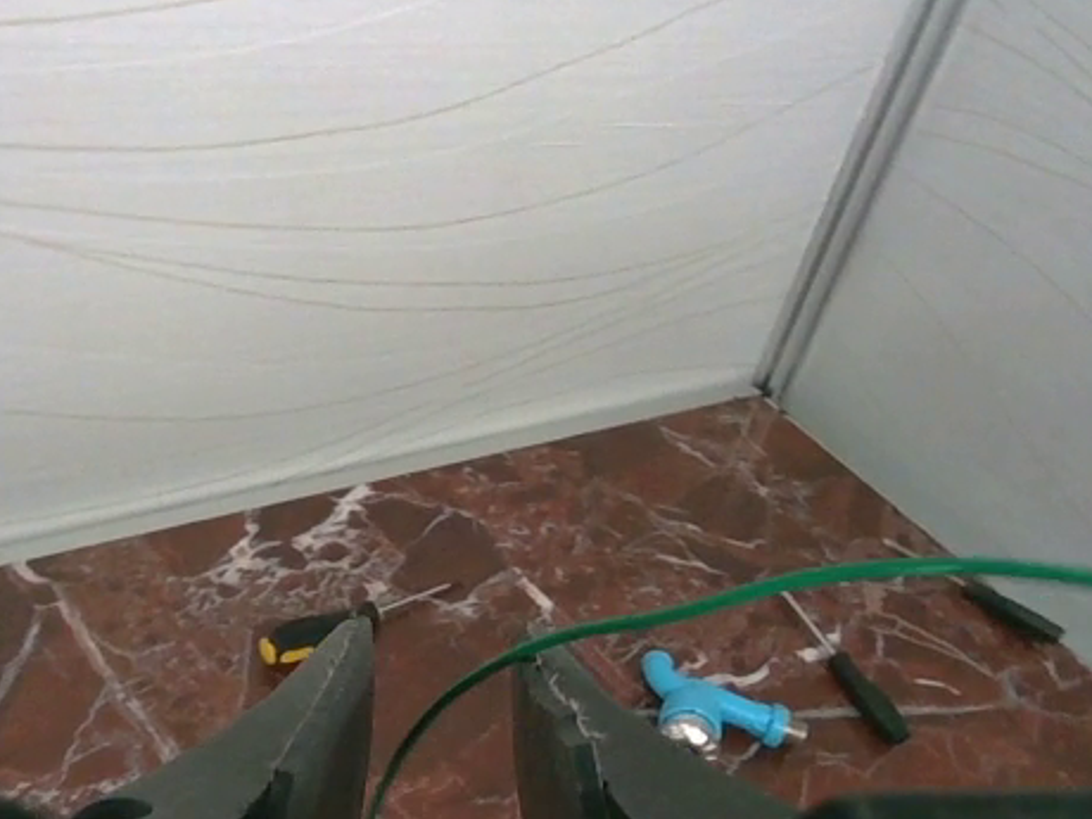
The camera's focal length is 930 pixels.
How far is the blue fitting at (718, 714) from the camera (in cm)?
56.6
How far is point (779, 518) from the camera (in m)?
0.78
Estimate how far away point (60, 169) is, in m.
0.50
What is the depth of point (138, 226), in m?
0.55
